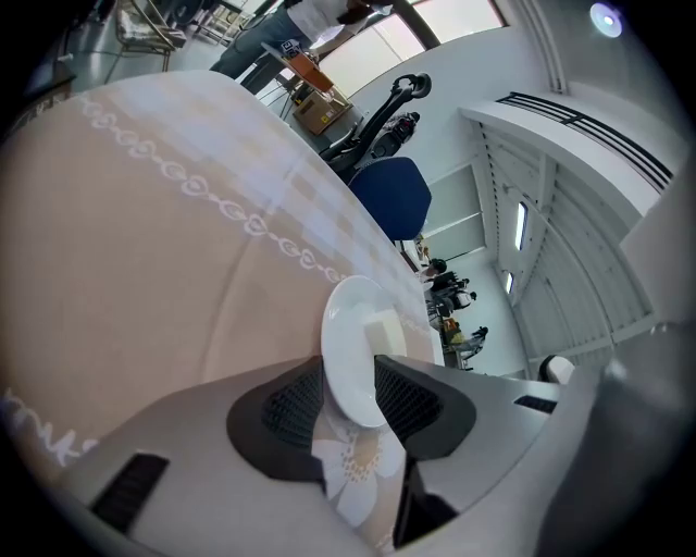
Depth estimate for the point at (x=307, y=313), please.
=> 11.7 centimeters.
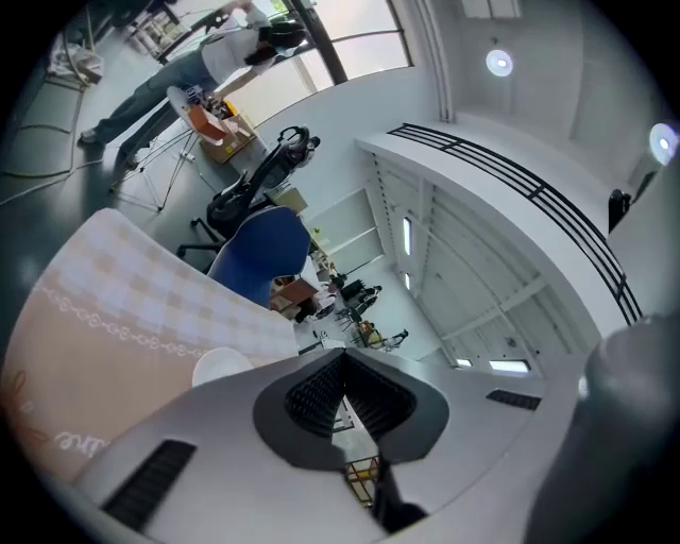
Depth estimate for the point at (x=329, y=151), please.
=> 285.4 centimeters.
